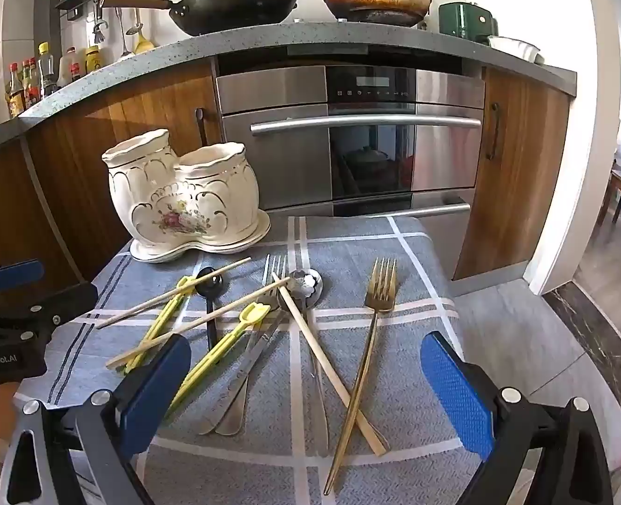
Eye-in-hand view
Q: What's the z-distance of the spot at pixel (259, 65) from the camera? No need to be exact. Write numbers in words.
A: four hundred ninety-eight millimetres
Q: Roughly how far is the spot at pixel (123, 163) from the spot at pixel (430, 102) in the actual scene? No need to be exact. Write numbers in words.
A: five hundred eighty-three millimetres
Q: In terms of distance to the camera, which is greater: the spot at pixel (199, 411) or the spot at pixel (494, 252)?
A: the spot at pixel (494, 252)
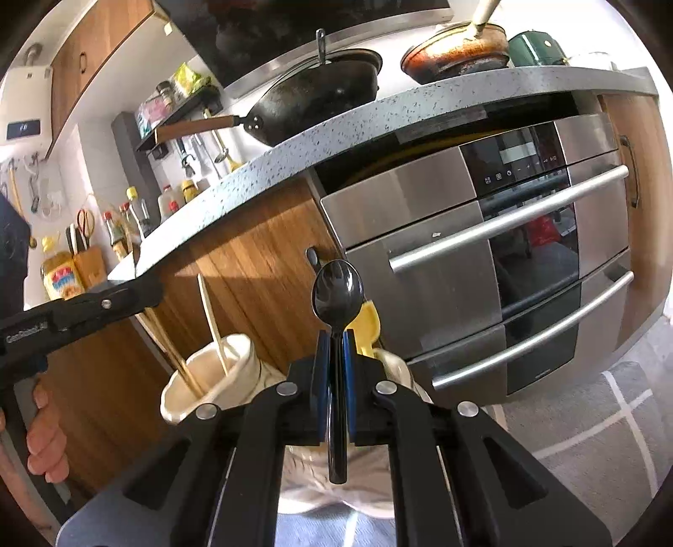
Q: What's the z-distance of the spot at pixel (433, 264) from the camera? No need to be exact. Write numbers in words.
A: three hundred forty-one millimetres
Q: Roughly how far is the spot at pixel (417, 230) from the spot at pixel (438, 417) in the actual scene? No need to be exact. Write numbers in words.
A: two hundred eighty-nine millimetres
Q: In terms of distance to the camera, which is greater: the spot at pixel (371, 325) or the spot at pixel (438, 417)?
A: the spot at pixel (371, 325)
